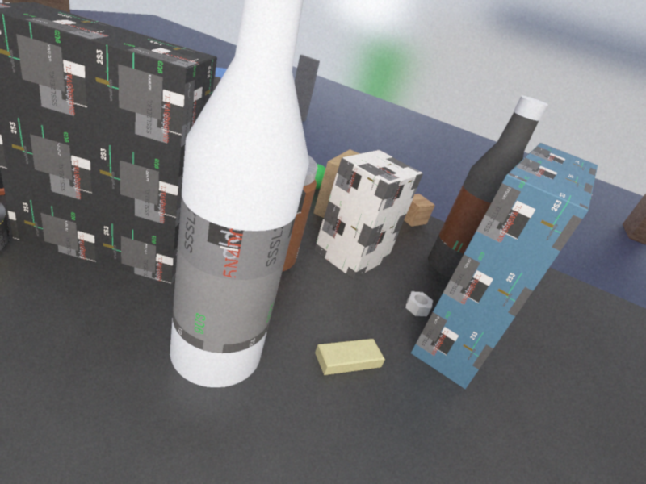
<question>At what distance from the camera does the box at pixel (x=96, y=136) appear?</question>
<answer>Roughly 13.1 in.</answer>
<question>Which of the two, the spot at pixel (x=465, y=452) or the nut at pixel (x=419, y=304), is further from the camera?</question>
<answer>The nut at pixel (x=419, y=304).</answer>
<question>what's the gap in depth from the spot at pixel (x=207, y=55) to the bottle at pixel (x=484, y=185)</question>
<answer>Roughly 5.3 in.</answer>
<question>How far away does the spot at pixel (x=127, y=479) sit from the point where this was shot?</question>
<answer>Roughly 10.1 in.</answer>
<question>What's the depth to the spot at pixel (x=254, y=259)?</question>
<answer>Roughly 10.3 in.</answer>
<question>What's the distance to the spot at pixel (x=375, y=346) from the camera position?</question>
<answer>Roughly 15.2 in.</answer>
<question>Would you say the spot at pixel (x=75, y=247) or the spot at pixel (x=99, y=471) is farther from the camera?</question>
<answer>The spot at pixel (x=75, y=247).</answer>
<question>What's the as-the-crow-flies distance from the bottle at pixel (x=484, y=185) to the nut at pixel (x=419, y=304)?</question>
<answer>Roughly 6.3 in.</answer>
